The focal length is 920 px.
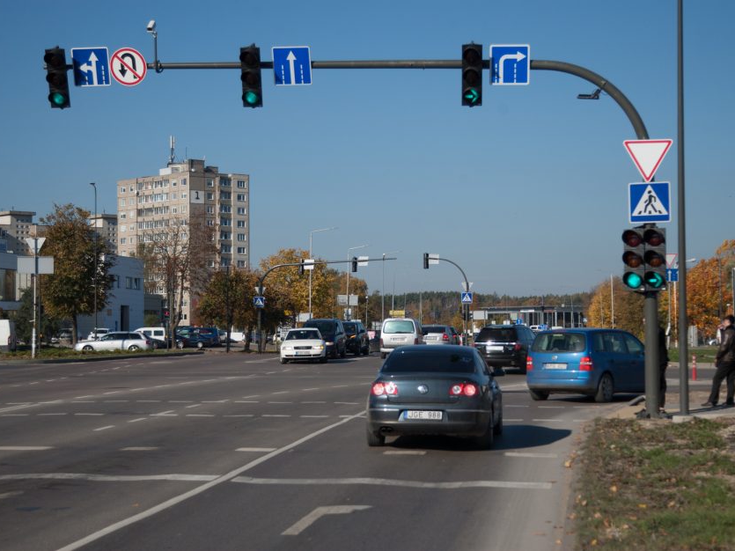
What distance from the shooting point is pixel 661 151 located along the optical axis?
14740 mm

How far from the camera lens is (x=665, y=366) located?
676 inches

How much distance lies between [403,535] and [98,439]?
8.12 meters

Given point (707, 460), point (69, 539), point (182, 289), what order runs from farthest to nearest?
point (182, 289) → point (707, 460) → point (69, 539)

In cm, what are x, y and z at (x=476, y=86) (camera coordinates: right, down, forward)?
(183, -317, 1541)

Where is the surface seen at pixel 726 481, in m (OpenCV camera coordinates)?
(3.68, 2.11, 9.39)

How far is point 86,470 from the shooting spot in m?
11.4

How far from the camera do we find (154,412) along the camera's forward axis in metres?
18.9

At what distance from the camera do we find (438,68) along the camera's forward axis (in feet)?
51.7

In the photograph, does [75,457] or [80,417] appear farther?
[80,417]

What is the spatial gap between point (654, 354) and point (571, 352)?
5310 millimetres

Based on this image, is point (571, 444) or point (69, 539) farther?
point (571, 444)

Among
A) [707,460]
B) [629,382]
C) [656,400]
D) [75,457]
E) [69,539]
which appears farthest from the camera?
[629,382]

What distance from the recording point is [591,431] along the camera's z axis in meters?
14.3

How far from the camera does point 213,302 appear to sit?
204 ft

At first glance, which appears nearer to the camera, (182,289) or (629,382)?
(629,382)

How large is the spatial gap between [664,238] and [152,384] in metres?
17.7

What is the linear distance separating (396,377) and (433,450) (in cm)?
126

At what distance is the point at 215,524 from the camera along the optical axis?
820cm

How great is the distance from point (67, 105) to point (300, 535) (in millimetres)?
11017

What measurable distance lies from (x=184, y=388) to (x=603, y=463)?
55.8 ft

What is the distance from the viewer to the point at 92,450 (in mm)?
13271

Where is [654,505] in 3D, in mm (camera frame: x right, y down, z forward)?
(2616, 2099, 8356)
